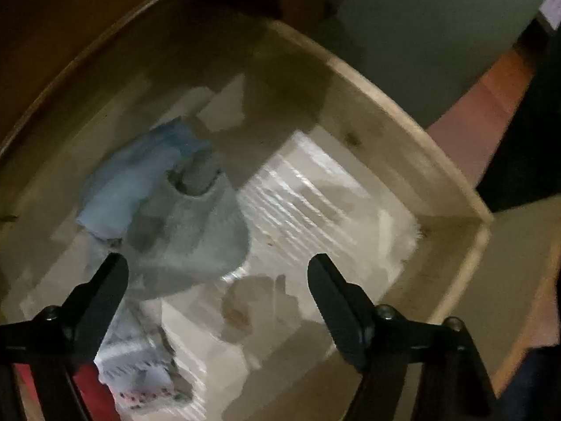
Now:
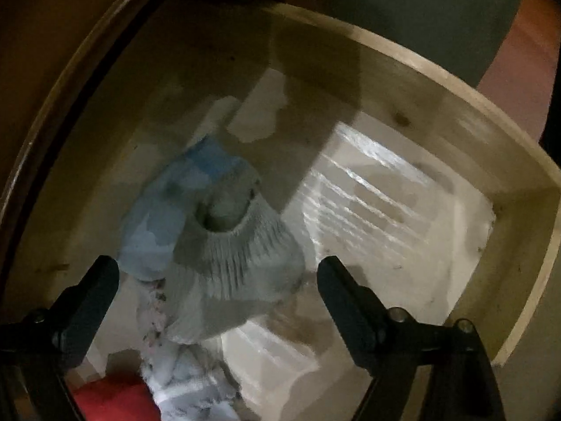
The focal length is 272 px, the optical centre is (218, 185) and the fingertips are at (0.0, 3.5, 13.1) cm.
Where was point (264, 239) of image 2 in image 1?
[218, 215]
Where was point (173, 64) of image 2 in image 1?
[159, 47]
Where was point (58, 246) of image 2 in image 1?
[11, 199]
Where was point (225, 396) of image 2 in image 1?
[161, 360]
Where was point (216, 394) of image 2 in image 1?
[153, 357]
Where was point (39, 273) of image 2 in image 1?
out of view
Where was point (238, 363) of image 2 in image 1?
[173, 329]
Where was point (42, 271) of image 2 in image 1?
out of view
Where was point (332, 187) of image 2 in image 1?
[281, 183]
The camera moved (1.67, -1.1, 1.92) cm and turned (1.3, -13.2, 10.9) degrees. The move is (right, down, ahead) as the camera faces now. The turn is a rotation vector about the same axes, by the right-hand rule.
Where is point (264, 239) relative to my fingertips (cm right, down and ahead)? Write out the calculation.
Match in image 1: (218, 215)
Lens distortion: small
Without the rotation = (218, 215) rotated by (-1.3, 13.2, -10.9) degrees = (288, 216)
Disparity in x = 288 - 264 = 24 px
Pixels from centre = 288 - 218 = 70 px
Depth = (focal length * move right - pixels from centre * move ahead) / disparity = (272 * 1.67 - 70 * 1.92) / 24 = (454.24 - 134.4) / 24 = 319.84 / 24 = 13.3 cm
Right of the camera = (x - centre x) * depth / focal length = (264 - 218) * 13.3 / 272 = 2.2 cm
Down from the camera = (y - centre y) * depth / focal length = (239 - 185) * 13.3 / 272 = 2.6 cm
Offset = (right, down, depth) - fingertips = (2.2, 2.6, 13.3) - (0.0, 3.5, 13.1) = (2.2, -0.9, 0.2) cm
Is that point where the fingertips would close? maybe
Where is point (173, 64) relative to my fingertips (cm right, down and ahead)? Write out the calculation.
Match in image 1: (159, 47)
Lens distortion: too large to triangulate
Depth by eye ~ 21.8 cm
Right of the camera ~ -3.9 cm
Down from the camera ~ -10.6 cm
Offset = (right, down, depth) - fingertips = (-3.9, -10.6, 21.8) - (0.0, 3.5, 13.1) = (-3.9, -14.1, 8.7) cm
Is that point where the fingertips would close? no
